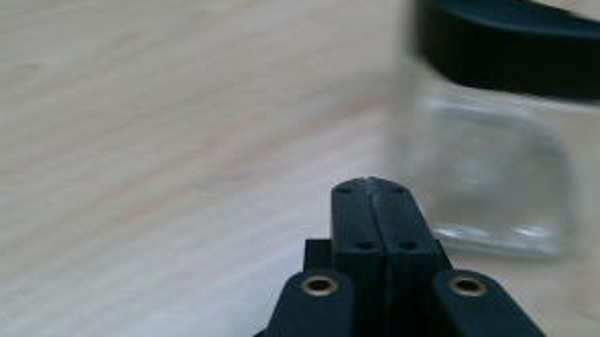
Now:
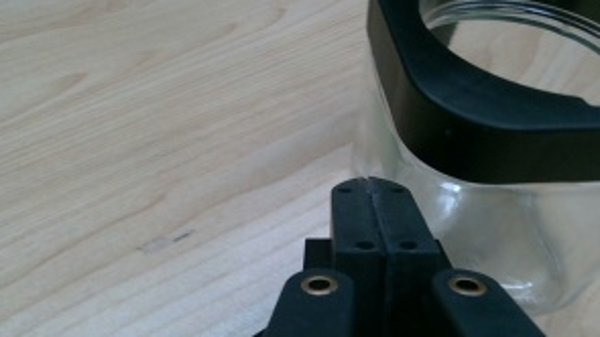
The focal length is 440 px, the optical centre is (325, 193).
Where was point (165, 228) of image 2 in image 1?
[222, 169]
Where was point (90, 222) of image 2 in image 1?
[153, 162]
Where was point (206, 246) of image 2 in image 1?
[260, 186]
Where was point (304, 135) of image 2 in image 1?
[349, 90]
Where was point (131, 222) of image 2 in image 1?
[190, 163]
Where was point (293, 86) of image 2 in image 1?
[338, 46]
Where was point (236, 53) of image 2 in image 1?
[283, 15]
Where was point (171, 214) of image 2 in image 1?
[227, 157]
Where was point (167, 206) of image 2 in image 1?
[223, 150]
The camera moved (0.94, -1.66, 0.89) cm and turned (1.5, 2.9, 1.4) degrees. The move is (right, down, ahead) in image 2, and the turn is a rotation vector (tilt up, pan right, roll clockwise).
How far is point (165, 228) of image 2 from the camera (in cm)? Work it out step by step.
In image 1: (222, 169)
Lens distortion: small
Without the rotation = (222, 169) rotated by (-1.5, -2.9, -1.4) degrees = (198, 183)
Parallax in y = 183 − 228 = -45 px
Pixels from centre = 183 − 193 = -10 px
Depth = (focal length × move down − pixels from centre × move ahead) / parallax = (440 × (-1.66) − (-10) × 0.89) / (-45) = (-730.4 − (-8.9)) / (-45) = -721.5 / (-45) = 16.0 cm
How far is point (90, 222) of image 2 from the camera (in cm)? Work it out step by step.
In image 1: (153, 162)
Lens distortion: small
Without the rotation = (153, 162) rotated by (-1.5, -2.9, -1.4) degrees = (126, 178)
Parallax in y = 178 − 222 = -44 px
Pixels from centre = 178 − 193 = -15 px
Depth = (focal length × move down − pixels from centre × move ahead) / parallax = (440 × (-1.66) − (-15) × 0.89) / (-44) = (-730.4 − (-13.35)) / (-44) = -717.05 / (-44) = 16.3 cm
